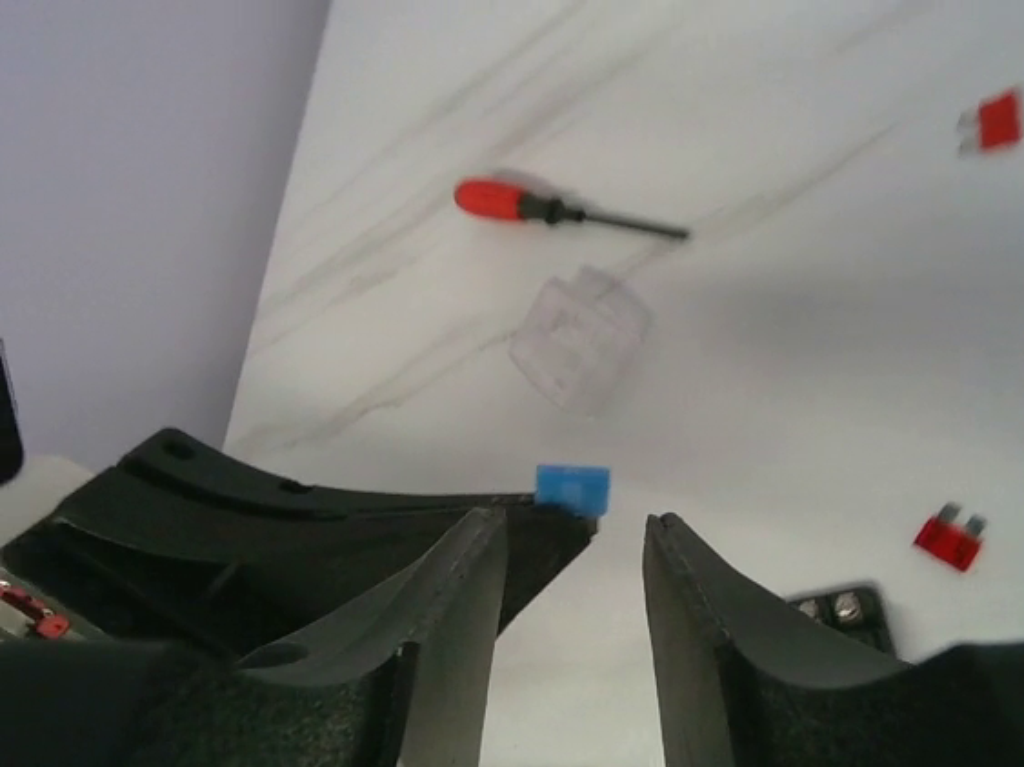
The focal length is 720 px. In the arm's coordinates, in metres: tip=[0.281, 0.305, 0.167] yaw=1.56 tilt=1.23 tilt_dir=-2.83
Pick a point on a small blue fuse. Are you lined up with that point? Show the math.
Small blue fuse: pixel (579, 489)
Going straight down, the gripper lands at: (851, 561)
Offset right in the picture ≈ -0.018 m
Offset up in the picture ≈ 0.013 m
Picture right, in the arm's axes = (cos(yaw), sin(yaw)) = (cos(1.56), sin(1.56)) = (0.011, 1.000)
Picture up, in the arm's axes = (-sin(yaw), cos(yaw)) = (-1.000, 0.011)
Move = offset right * picture right + offset up * picture up = -0.018 * (0.011, 1.000) + 0.013 * (-1.000, 0.011) = (-0.013, -0.018) m
Goal = tip + move = (0.281, 0.305) + (-0.013, -0.018) = (0.268, 0.287) m
Length of the move = sqrt((-0.013)^2 + (-0.018)^2) = 0.022 m
Lined up (within 0.02 m)? 0.022 >= 0.02, so no
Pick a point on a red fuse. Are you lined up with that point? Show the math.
Red fuse: pixel (955, 544)
Going straight down, the gripper lands at: (851, 561)
Offset right in the picture ≈ 0.038 m
Offset up in the picture ≈ 0.003 m
Picture right, in the arm's axes = (cos(yaw), sin(yaw)) = (cos(1.56), sin(1.56)) = (0.011, 1.000)
Picture up, in the arm's axes = (-sin(yaw), cos(yaw)) = (-1.000, 0.011)
Move = offset right * picture right + offset up * picture up = 0.038 * (0.011, 1.000) + 0.003 * (-1.000, 0.011) = (-0.003, 0.038) m
Goal = tip + move = (0.281, 0.305) + (-0.003, 0.038) = (0.278, 0.343) m
Length of the move = sqrt((-0.003)^2 + 0.038^2) = 0.038 m
Lined up (within 0.02 m)? 0.038 >= 0.02, so no
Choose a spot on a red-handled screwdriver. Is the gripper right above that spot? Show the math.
Red-handled screwdriver: pixel (486, 199)
Going straight down, the gripper lands at: (851, 561)
Offset right in the picture ≈ -0.183 m
Offset up in the picture ≈ 0.212 m
Picture right, in the arm's axes = (cos(yaw), sin(yaw)) = (cos(1.56), sin(1.56)) = (0.011, 1.000)
Picture up, in the arm's axes = (-sin(yaw), cos(yaw)) = (-1.000, 0.011)
Move = offset right * picture right + offset up * picture up = -0.183 * (0.011, 1.000) + 0.212 * (-1.000, 0.011) = (-0.214, -0.181) m
Goal = tip + move = (0.281, 0.305) + (-0.214, -0.181) = (0.067, 0.124) m
Length of the move = sqrt((-0.214)^2 + (-0.181)^2) = 0.280 m
Lined up (within 0.02 m)? 0.280 >= 0.02, so no
